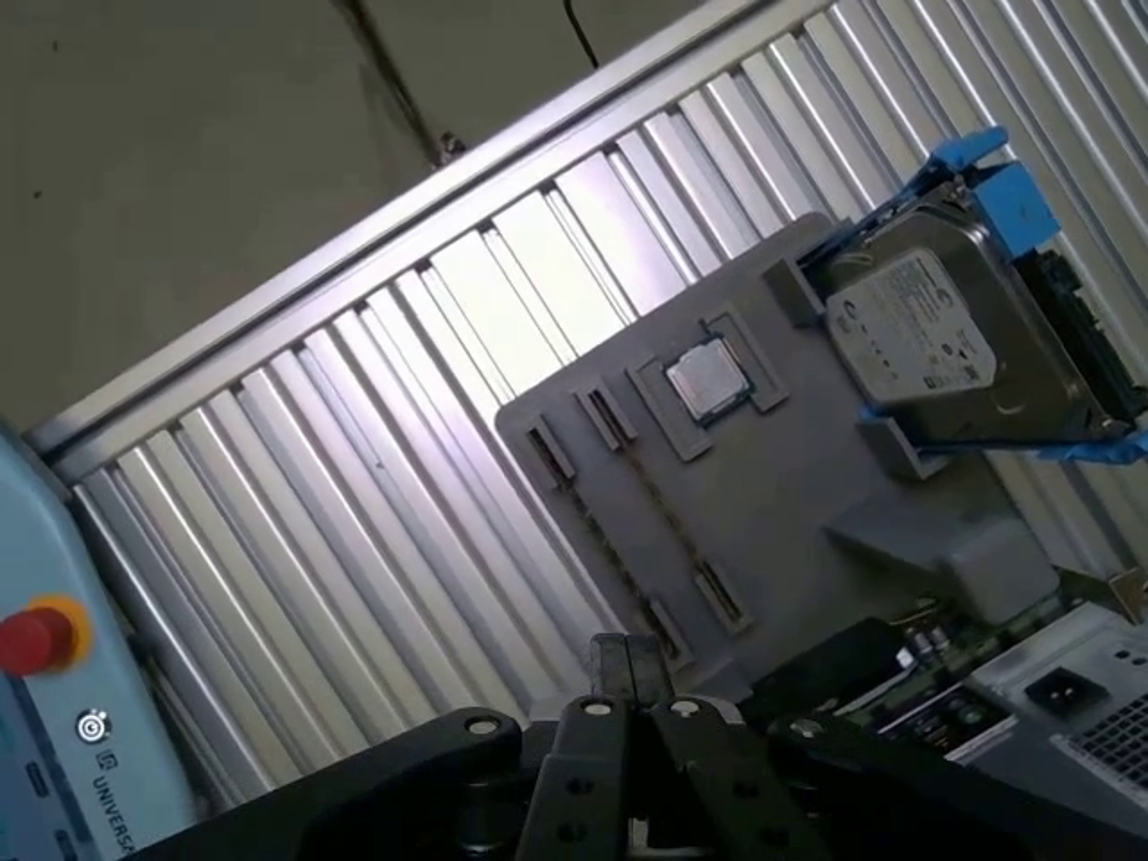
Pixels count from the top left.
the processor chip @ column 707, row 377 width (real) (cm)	3.3
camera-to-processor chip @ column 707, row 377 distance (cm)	35.9
